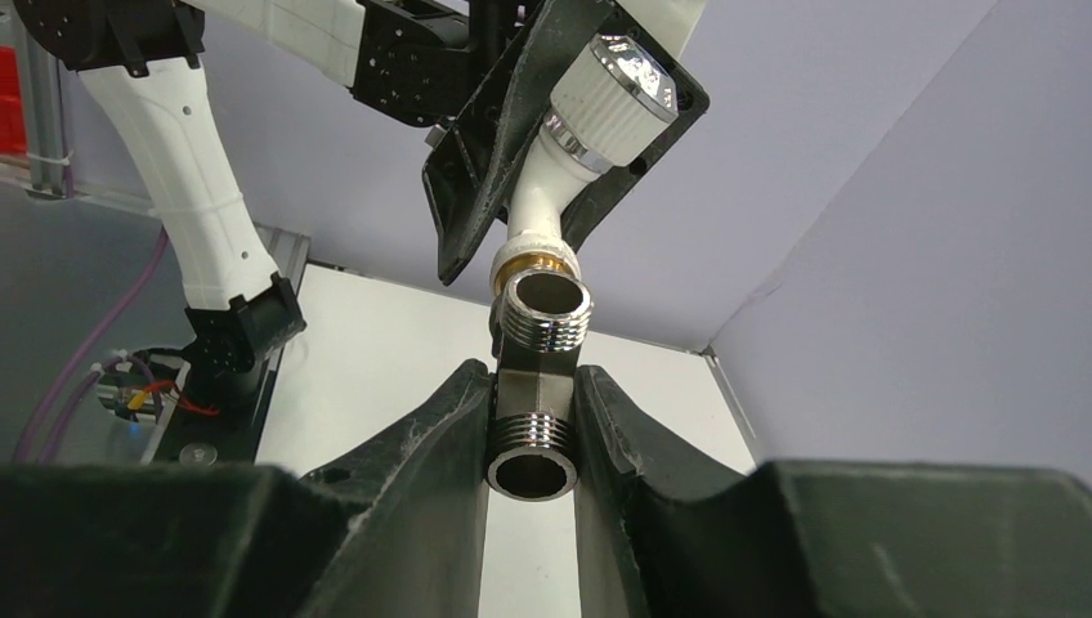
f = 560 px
What would you say the width of the ribbed white knob is?
0.040 m

Could you tell me how far apart the ribbed white knob near (612, 97) and the metal fitting near (544, 303) really are?
0.079 m

Can you tell me which is farther away, the ribbed white knob or the metal fitting near (544, 303)?
The ribbed white knob

